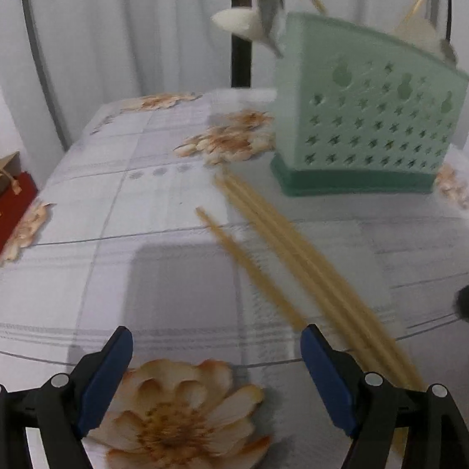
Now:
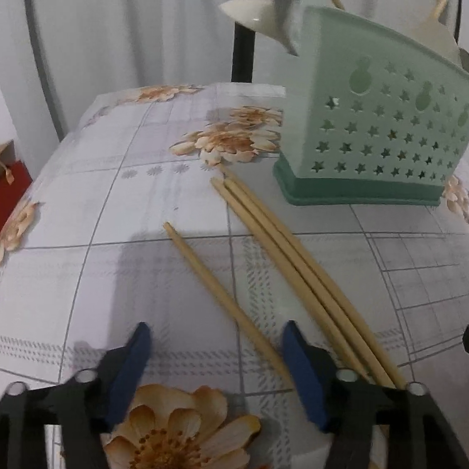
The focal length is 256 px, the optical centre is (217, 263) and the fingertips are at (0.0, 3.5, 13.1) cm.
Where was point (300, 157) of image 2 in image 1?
[292, 151]
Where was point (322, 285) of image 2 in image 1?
[319, 267]
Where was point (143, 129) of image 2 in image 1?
[147, 135]
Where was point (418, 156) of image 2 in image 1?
[406, 145]
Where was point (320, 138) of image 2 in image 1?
[309, 132]
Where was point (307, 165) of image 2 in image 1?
[299, 158]
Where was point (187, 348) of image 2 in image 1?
[192, 325]
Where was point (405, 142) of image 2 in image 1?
[391, 132]
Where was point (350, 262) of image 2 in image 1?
[345, 245]
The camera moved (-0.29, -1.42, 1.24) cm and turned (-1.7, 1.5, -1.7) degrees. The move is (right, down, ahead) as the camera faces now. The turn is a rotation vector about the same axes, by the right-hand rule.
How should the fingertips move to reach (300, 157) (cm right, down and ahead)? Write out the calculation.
Match in image 1: (292, 151)
Lens distortion: too large to triangulate
Estimated depth: about 15.8 cm
Right of the camera: about 5.6 cm
Down from the camera: about -7.2 cm
Offset = (right, down, depth) - fingertips = (5.6, -7.2, 15.8) - (0.0, 3.5, 13.1) = (5.6, -10.7, 2.7) cm
Between the fingers? no
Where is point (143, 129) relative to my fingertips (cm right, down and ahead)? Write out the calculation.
Match in image 1: (147, 135)
Lens distortion: too large to triangulate
Estimated depth: about 27.4 cm
Right of the camera: about -9.1 cm
Down from the camera: about -16.4 cm
Offset = (right, down, depth) - fingertips = (-9.1, -16.4, 27.4) - (0.0, 3.5, 13.1) = (-9.1, -19.9, 14.3) cm
Between the fingers? no
